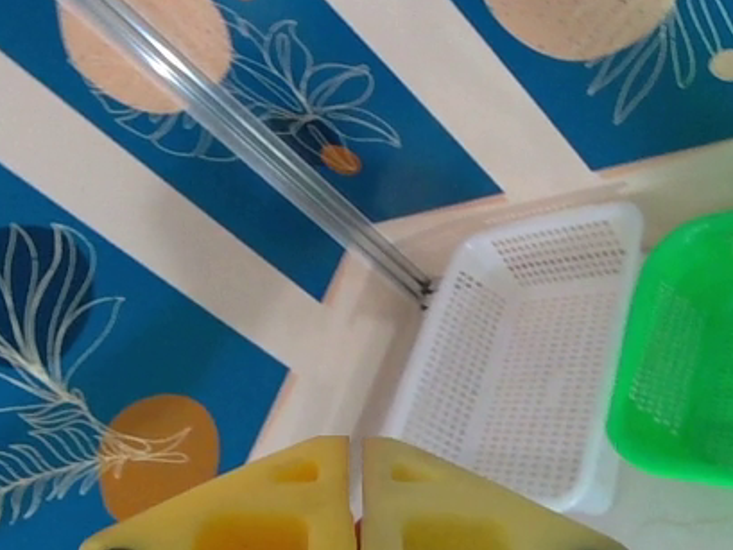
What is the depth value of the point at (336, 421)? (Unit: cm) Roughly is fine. Roughly 104 centimeters from the viewpoint.
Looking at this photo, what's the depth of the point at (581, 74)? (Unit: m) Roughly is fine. That's 0.69 meters.
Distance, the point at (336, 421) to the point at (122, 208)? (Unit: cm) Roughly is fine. Roughly 43 centimeters in a straight line.
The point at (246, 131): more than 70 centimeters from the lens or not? yes
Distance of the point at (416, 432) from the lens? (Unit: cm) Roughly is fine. Estimated at 83 centimeters.
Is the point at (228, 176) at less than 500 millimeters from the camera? no
